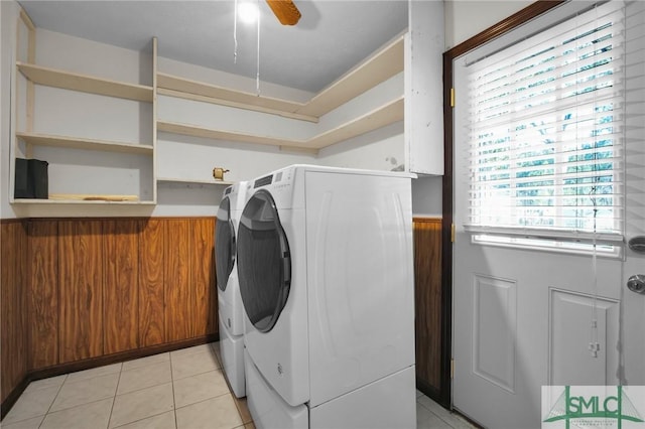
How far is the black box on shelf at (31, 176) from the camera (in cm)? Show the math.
Edge pixels: (31, 158), (31, 199)
Real size ≈ 26.7 cm
Apparent size = 199 - 158 = 41 px
Focal length ≈ 290 px
Distance from the camera = focal length * real size / apparent size = 290 * 26.7 / 41 = 188.9 cm
